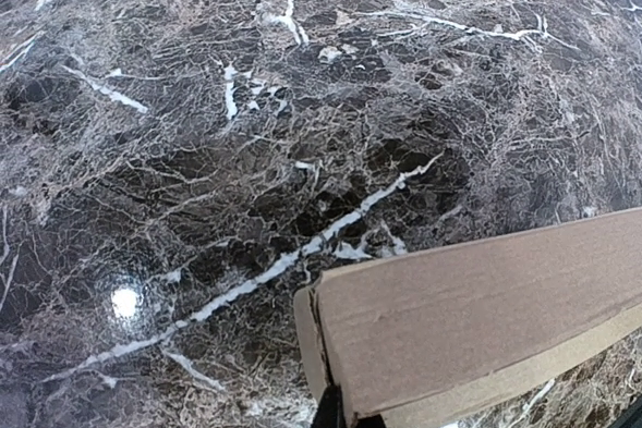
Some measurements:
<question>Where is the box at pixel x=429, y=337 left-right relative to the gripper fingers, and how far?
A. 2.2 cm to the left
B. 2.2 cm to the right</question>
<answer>B. 2.2 cm to the right</answer>
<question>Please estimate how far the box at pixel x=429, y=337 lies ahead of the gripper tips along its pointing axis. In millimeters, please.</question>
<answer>9 mm.</answer>
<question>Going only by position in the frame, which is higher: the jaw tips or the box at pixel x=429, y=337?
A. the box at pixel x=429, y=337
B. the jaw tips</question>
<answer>A. the box at pixel x=429, y=337</answer>
